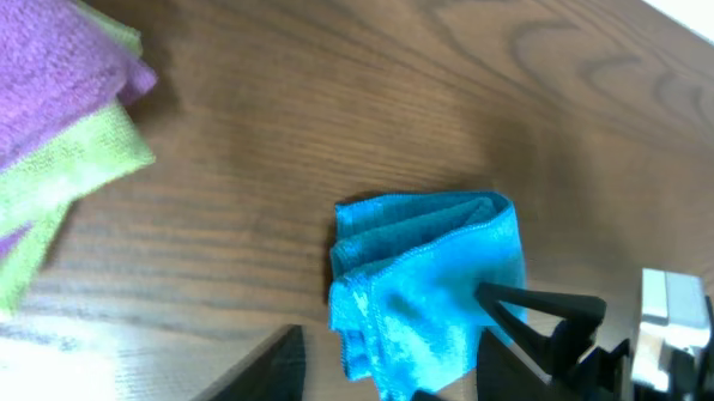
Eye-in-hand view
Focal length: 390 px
Robot, how far are your fingertips from the blue cloth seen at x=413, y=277? Reply in plain English.

Straight-line range from the fingertips to the blue cloth: 6.0 inches.

